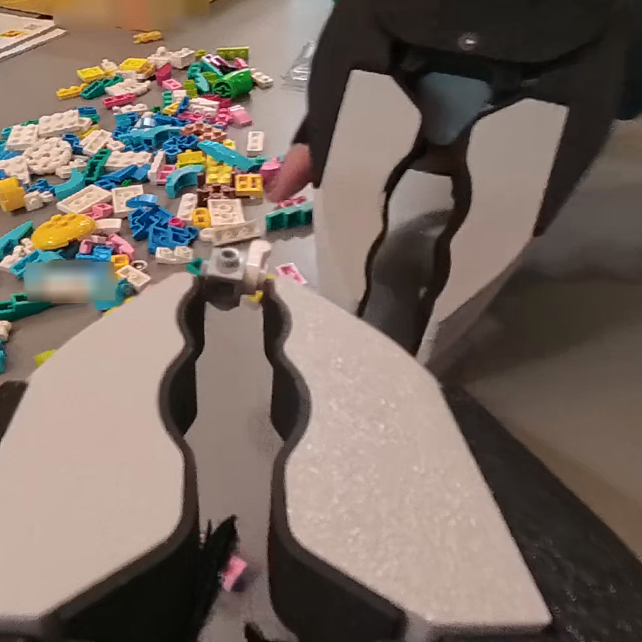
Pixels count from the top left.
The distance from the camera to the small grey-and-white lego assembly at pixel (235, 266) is 132 mm.
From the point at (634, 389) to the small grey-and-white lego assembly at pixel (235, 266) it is 167 mm.
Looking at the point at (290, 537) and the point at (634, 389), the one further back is the point at (634, 389).
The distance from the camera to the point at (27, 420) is 82 mm.
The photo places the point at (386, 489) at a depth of 80 mm.
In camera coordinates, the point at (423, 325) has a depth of 209 mm.
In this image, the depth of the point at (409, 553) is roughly 72 mm.
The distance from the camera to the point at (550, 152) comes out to 204 mm.
